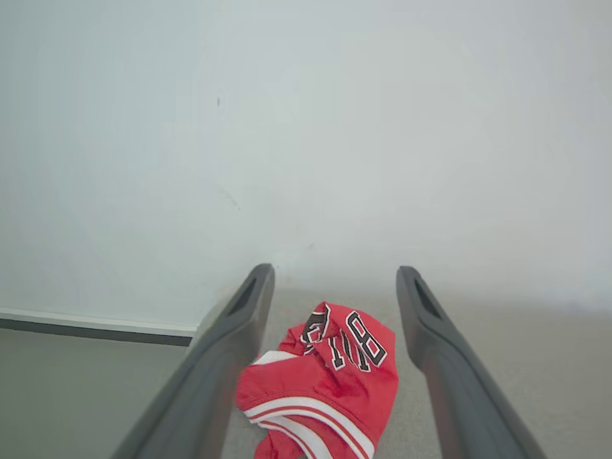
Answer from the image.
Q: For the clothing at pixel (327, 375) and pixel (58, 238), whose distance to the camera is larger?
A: pixel (58, 238)
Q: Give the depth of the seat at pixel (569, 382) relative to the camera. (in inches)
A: I'd say 16.1 inches.
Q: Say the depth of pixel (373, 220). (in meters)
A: 0.601 meters from the camera.
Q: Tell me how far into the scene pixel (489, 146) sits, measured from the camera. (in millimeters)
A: Looks like 511 millimeters.
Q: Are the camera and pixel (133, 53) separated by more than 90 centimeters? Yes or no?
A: no
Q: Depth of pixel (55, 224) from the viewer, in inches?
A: Somewhere near 24.1 inches.
